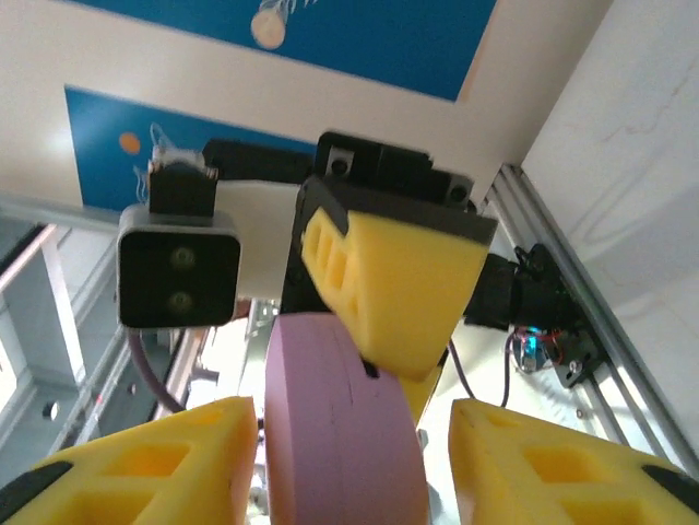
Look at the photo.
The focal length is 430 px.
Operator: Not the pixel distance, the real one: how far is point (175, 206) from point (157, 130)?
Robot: The segment joining point (175, 206) and point (157, 130) has a length of 65.2 centimetres.
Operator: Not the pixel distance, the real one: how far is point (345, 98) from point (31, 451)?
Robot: The segment joining point (345, 98) and point (31, 451) has a length of 473.9 centimetres.
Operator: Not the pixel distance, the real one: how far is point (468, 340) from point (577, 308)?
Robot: The segment joining point (468, 340) and point (577, 308) has a length of 28.1 centimetres.
